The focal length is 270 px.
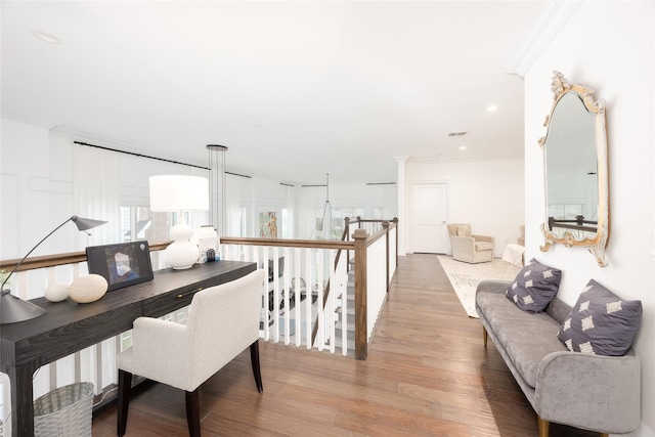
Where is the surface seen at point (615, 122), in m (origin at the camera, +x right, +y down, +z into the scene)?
(1.52, -0.51, 1.40)

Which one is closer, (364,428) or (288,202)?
(364,428)

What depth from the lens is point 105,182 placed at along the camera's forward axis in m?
4.38

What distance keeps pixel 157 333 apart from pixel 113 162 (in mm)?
4487

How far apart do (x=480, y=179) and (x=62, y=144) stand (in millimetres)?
8101

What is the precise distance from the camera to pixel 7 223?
10.4ft

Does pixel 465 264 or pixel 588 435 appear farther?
pixel 465 264

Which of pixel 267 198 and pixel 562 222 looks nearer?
pixel 562 222

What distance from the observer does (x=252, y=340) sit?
5.67ft

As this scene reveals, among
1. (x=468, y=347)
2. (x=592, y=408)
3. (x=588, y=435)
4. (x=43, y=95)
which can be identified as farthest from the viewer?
(x=43, y=95)

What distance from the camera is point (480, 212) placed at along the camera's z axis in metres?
6.58

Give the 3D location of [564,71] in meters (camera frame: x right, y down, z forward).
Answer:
(1.67, -1.04, 1.87)

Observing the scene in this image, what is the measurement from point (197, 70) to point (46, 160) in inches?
111

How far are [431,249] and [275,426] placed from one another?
6270 millimetres

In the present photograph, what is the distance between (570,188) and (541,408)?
139 centimetres

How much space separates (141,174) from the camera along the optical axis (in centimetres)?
504

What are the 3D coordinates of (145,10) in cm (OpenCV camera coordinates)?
(-116, -133, 170)

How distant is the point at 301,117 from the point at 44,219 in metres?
3.65

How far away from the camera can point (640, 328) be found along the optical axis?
125cm

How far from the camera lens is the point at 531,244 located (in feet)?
7.97

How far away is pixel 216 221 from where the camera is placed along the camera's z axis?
6.70 meters

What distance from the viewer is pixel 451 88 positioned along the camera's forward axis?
2.83 meters

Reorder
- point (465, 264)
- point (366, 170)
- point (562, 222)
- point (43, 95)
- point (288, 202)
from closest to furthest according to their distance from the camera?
point (562, 222) < point (43, 95) < point (465, 264) < point (366, 170) < point (288, 202)
